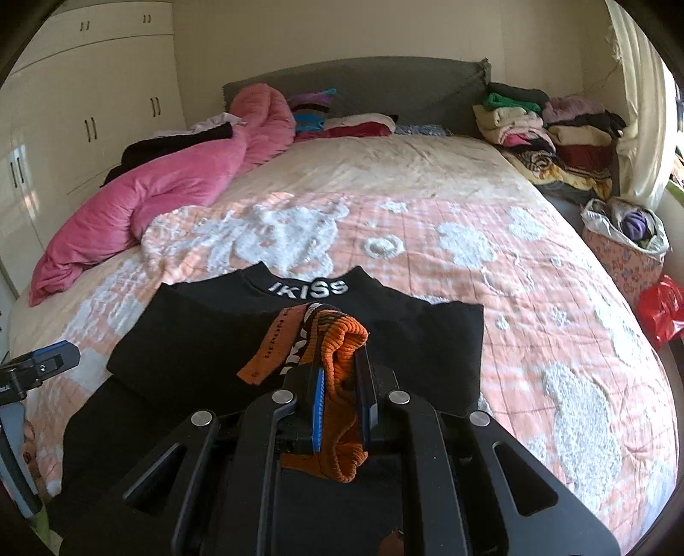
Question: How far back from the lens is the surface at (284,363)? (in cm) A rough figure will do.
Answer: ~16 centimeters

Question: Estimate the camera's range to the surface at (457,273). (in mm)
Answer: ~318 millimeters

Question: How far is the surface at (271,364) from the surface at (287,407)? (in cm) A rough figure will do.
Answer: ~10 centimeters

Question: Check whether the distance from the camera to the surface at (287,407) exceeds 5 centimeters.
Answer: yes

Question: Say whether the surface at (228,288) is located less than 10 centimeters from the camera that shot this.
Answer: no

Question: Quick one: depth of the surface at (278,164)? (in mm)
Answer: ~996 millimeters

